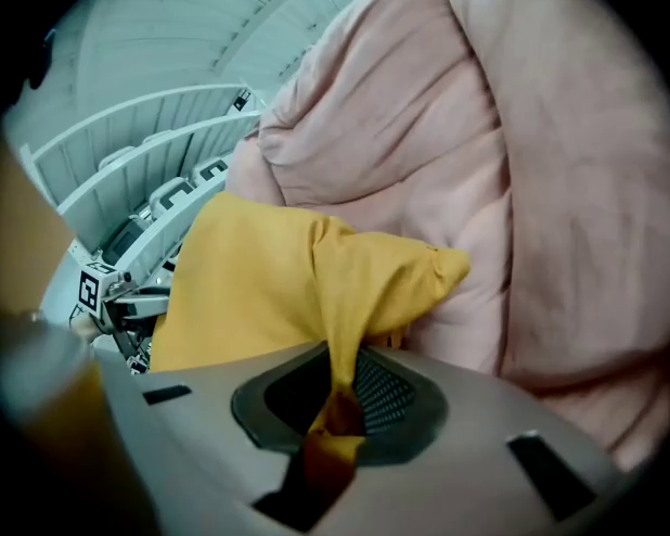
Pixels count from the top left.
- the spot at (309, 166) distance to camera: 203 mm.
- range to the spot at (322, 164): 188 mm.
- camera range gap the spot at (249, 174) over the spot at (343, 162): 115 mm.
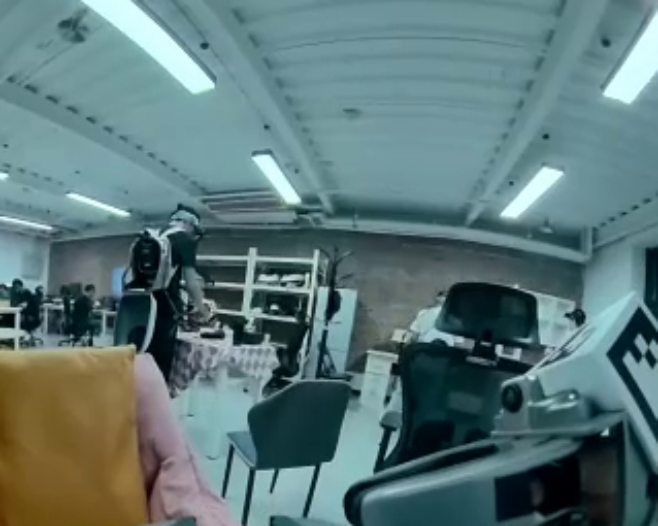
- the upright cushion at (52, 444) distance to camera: 337 mm.
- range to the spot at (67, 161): 3303 mm.
